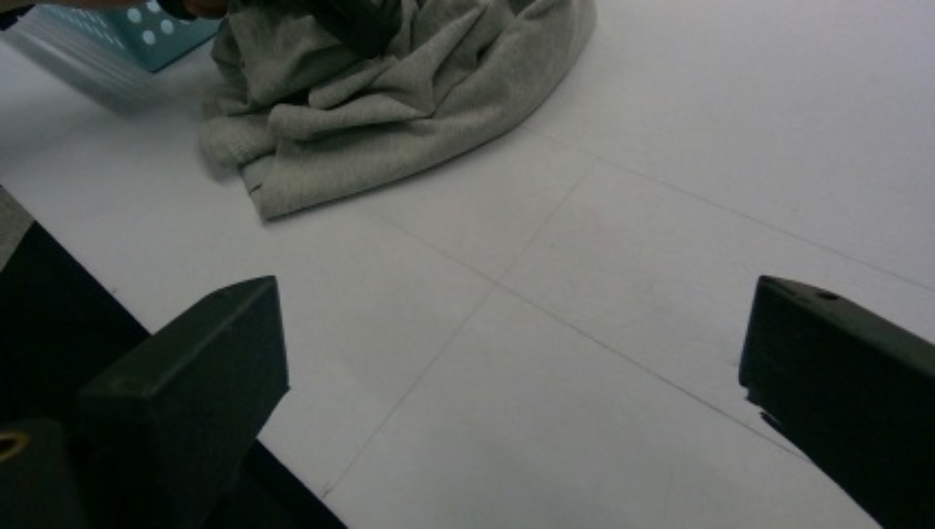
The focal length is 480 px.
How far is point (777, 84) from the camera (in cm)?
26.6
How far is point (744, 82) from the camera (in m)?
0.269
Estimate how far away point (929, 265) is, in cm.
19.6
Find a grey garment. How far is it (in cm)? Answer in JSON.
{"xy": [329, 122], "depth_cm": 24.3}
